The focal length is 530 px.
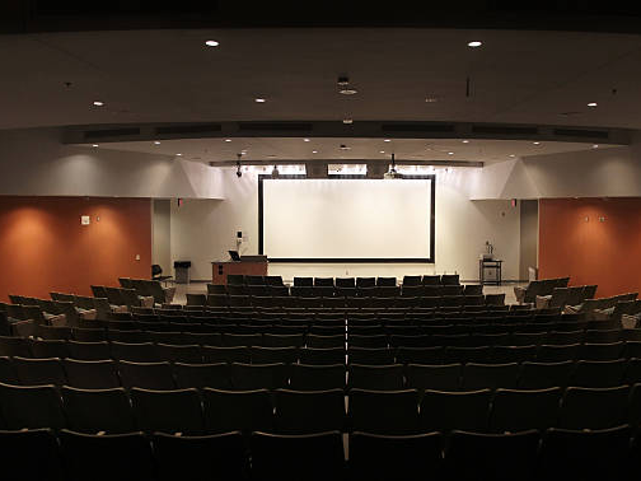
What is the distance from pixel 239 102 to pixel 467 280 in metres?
14.1

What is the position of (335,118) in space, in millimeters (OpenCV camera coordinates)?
(265, -2164, 9459)

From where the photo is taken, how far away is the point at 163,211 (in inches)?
781

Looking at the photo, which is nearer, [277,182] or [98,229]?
[98,229]

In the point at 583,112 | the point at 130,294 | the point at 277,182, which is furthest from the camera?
the point at 277,182

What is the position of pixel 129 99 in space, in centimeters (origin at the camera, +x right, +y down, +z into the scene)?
(-276, -203, 782)

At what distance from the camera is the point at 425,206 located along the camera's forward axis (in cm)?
2042

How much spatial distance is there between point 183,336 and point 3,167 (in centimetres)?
781

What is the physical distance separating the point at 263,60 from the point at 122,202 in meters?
11.5

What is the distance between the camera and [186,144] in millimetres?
12817

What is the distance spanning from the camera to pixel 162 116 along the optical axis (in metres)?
9.32

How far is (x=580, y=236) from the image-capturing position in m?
15.3

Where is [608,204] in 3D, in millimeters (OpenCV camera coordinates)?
(8075, -1016, 14517)

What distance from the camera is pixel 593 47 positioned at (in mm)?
4996

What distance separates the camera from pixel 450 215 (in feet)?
65.9

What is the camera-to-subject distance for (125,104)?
821cm

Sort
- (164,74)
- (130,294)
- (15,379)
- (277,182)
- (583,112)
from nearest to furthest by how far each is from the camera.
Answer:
1. (15,379)
2. (164,74)
3. (583,112)
4. (130,294)
5. (277,182)

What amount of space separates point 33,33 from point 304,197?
16058mm

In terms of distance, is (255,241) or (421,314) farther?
(255,241)

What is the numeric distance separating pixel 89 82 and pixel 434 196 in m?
15.5

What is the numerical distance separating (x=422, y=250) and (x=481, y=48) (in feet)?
51.6

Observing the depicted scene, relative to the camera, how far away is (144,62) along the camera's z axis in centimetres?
582

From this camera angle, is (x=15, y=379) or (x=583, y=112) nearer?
(x=15, y=379)
